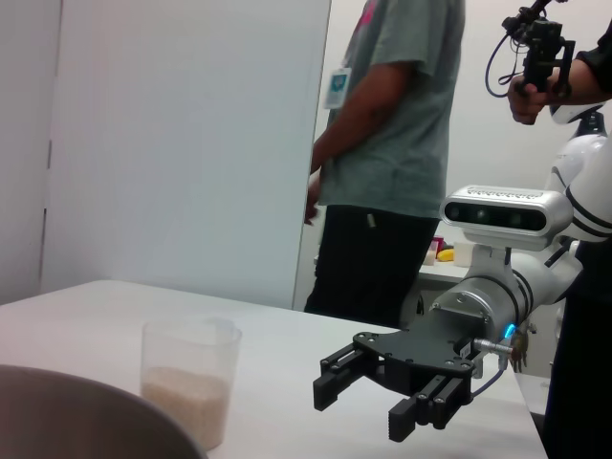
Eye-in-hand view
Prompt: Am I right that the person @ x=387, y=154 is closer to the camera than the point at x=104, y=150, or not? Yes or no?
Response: No

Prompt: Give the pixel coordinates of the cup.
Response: x=188, y=383

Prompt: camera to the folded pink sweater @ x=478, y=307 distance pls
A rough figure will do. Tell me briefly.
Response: I don't see a folded pink sweater.

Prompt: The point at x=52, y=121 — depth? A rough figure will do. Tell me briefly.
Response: Maybe 86 centimeters.

